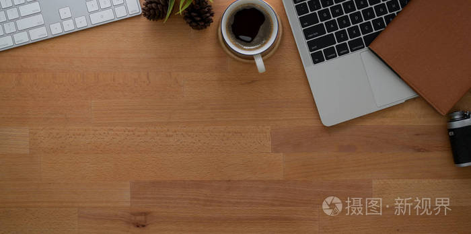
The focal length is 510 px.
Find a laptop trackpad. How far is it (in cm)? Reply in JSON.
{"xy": [384, 81], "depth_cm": 78.0}
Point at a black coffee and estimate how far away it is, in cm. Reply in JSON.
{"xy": [249, 27], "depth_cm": 76.9}
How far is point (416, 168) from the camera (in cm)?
81.1
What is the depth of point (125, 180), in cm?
80.6
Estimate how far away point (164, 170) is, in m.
0.804
